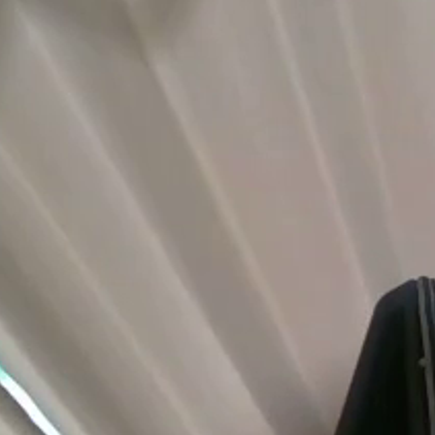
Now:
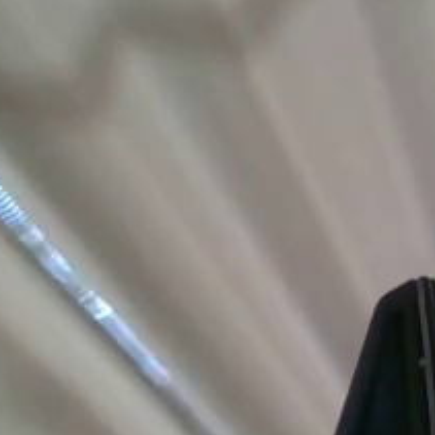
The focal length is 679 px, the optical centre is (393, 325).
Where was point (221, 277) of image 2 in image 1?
[121, 307]
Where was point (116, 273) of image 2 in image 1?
out of view
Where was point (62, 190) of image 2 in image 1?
out of view
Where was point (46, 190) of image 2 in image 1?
out of view
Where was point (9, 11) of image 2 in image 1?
out of view
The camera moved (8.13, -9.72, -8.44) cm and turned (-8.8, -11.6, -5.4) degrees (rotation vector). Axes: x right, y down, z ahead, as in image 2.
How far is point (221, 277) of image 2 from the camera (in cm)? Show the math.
Same point in image 1: (121, 307)
Lens distortion: small
Corrected for the turn = (121, 307) rotated by (8.8, 11.6, 5.4) degrees = (275, 187)
Parallax in y = 187 - 277 = -90 px
Pixels from centre = 187 - 325 = -138 px
Depth = (focal length · move down - pixels from centre · move ahead) / parallax = (679 · (-9.72) - (-138) · (-8.44)) / (-90) = (-6599.88 - 1164.72) / (-90) = -7764.6 / (-90) = 86.3 cm
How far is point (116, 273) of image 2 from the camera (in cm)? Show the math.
Same point in image 1: out of view, so can't triangulate
Estimated depth ≈ 75.7 cm
